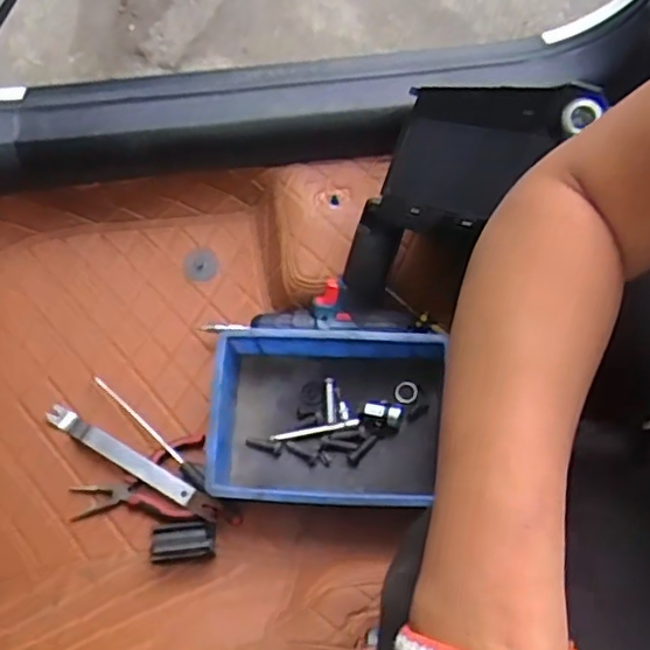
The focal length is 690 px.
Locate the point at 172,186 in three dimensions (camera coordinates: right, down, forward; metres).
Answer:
(-0.184, -0.167, 0.843)

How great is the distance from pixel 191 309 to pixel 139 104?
0.792 ft

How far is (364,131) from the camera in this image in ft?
2.658

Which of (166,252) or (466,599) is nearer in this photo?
(466,599)

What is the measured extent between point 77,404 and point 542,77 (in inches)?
25.68

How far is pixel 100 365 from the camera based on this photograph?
2.687 feet

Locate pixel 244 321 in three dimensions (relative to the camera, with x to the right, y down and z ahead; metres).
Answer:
(-0.096, -0.004, 0.831)

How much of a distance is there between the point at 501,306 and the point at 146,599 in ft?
1.719

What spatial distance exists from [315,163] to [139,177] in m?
0.208

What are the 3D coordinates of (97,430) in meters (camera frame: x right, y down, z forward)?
(-0.254, 0.118, 0.778)

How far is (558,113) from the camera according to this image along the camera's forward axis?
24.11 inches

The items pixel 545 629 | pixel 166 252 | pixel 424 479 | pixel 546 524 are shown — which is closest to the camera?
pixel 545 629

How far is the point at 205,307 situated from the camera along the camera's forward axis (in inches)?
33.47

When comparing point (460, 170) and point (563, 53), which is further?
point (563, 53)

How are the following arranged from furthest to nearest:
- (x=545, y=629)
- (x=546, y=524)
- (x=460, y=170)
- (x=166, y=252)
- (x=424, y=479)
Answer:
(x=166, y=252)
(x=424, y=479)
(x=460, y=170)
(x=546, y=524)
(x=545, y=629)

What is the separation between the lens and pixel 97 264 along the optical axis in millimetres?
873

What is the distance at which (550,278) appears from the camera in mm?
320

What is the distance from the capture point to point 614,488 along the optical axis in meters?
0.511

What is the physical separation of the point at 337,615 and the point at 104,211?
0.547m

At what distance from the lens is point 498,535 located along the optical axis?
24.3 centimetres

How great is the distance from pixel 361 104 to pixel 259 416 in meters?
0.372

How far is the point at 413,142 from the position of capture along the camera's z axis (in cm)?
70.0

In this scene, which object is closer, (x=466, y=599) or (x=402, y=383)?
(x=466, y=599)
